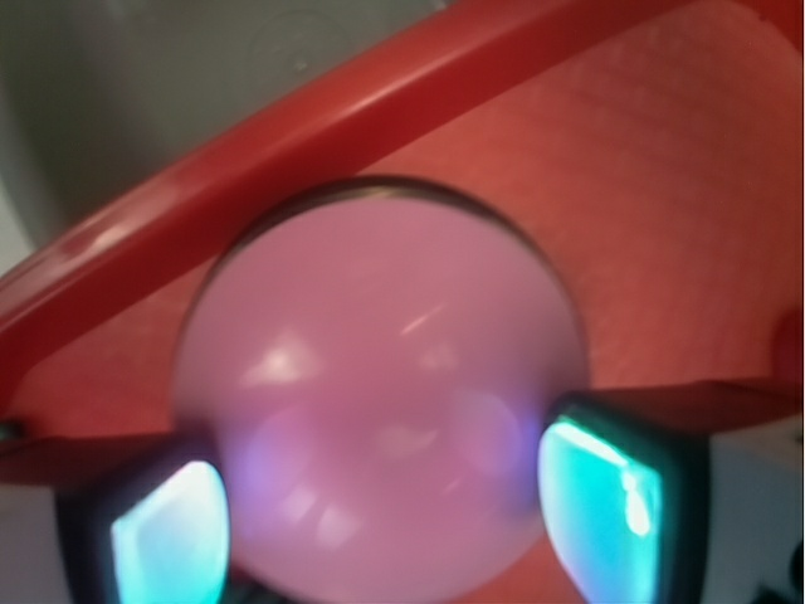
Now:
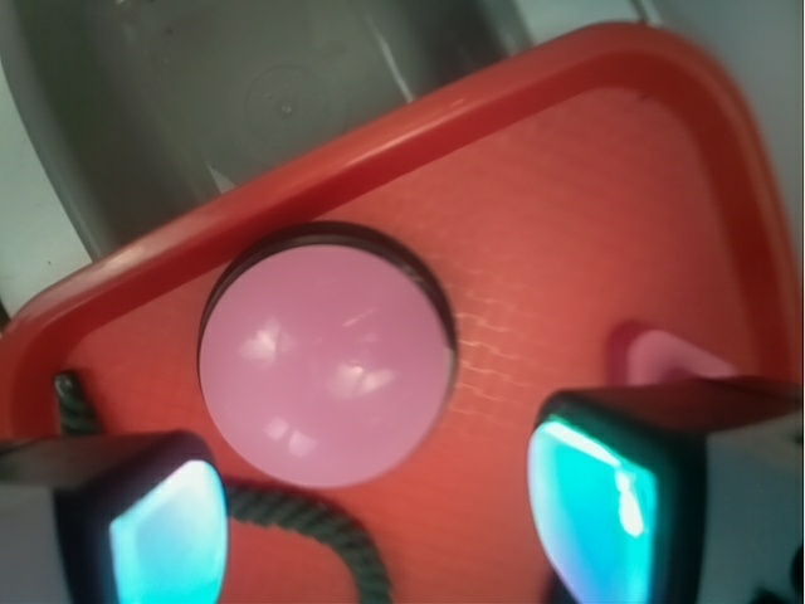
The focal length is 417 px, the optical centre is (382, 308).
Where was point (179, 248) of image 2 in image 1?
[139, 231]
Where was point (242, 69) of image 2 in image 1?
[240, 21]
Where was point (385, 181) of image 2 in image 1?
[446, 116]
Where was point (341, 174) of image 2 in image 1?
[381, 97]
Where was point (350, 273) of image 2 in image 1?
[411, 243]
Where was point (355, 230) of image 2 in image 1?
[408, 186]
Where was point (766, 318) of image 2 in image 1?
out of view
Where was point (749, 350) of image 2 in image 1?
out of view
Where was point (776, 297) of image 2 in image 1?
out of view
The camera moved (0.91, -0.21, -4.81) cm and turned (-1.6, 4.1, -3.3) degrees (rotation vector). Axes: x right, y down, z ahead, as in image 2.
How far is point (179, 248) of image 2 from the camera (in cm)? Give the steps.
In image 1: (139, 231)
Lens distortion: small
Without the rotation = (139, 231) rotated by (1.6, -4.1, 3.3) degrees = (101, 200)
Shift in x = 101 − 179 = -78 px
Pixels from centre = 101 − 382 = -281 px
Depth = (focal length × move right − pixels from centre × move ahead) ÷ shift = (417 × 0.91 − (-281) × (-4.81)) ÷ (-78) = (379.47 − 1351.61) ÷ (-78) = -972.14 ÷ (-78) = 12.5 cm
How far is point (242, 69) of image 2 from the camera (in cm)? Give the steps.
In image 1: (240, 21)
Lens distortion: too large to triangulate
Depth by eye ≈ 18.7 cm
